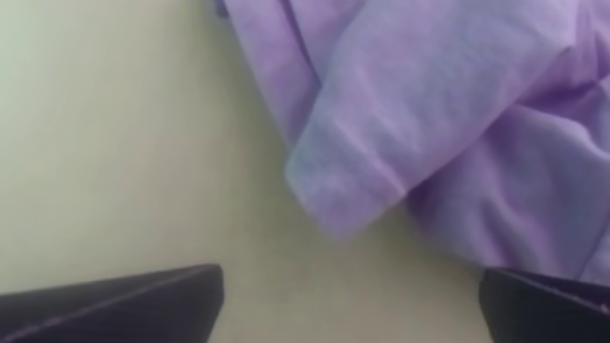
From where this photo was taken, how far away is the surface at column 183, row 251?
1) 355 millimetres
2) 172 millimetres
2)
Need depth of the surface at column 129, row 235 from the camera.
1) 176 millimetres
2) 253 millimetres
1)
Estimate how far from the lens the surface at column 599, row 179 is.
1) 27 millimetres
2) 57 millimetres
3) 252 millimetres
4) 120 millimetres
4)
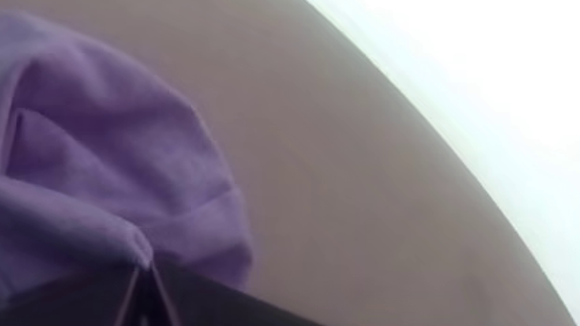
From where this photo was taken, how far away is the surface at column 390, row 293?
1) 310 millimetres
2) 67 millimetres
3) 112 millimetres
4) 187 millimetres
4)
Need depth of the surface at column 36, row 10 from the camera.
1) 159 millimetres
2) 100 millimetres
1)
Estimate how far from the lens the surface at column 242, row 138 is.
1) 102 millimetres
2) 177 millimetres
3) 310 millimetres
2)
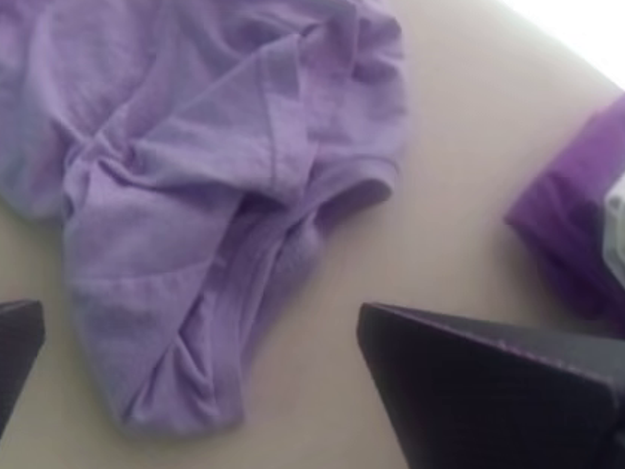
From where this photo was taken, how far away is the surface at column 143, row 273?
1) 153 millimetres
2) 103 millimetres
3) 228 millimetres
3)
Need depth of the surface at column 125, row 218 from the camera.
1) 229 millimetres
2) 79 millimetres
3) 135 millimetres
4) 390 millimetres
1)
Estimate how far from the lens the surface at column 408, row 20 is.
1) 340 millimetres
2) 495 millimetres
1)
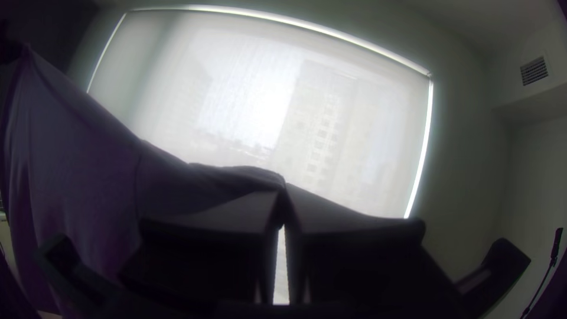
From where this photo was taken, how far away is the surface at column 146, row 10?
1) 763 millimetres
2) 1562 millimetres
1)
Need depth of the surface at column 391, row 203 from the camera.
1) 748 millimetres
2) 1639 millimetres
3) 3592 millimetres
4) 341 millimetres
1)
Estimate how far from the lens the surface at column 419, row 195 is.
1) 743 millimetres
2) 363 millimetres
1)
